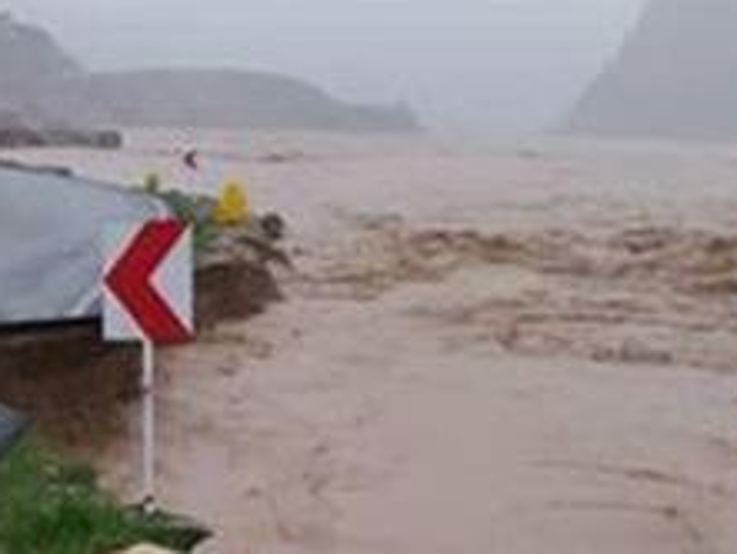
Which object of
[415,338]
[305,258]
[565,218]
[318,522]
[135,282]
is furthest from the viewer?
[565,218]

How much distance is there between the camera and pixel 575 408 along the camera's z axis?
769 inches

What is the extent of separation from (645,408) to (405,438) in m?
3.84

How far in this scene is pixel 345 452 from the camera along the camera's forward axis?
16193mm

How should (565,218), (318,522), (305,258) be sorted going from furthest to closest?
1. (565,218)
2. (305,258)
3. (318,522)

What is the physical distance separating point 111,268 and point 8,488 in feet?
4.69

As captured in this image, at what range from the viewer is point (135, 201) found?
3653 cm

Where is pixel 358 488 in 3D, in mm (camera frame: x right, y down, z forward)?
(-103, 1874, 14644)

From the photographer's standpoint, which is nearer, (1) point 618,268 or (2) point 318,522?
(2) point 318,522

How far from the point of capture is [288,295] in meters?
28.3

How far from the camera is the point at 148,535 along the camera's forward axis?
8437 millimetres

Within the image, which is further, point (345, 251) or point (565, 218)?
point (565, 218)

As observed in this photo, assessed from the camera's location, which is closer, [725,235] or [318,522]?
[318,522]

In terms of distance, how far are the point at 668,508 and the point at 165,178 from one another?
49.0 meters

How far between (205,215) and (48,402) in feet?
56.5

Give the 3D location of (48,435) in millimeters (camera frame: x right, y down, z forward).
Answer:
(-2909, 1456, 14670)

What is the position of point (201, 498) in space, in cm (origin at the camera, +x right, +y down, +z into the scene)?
(-141, 188, 1376)

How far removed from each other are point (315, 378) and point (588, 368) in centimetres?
432

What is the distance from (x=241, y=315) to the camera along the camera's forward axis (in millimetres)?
24725

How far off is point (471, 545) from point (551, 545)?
26.2 inches

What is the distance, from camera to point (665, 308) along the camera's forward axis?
29984 mm

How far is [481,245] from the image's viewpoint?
41145 mm

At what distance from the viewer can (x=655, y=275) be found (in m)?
35.9
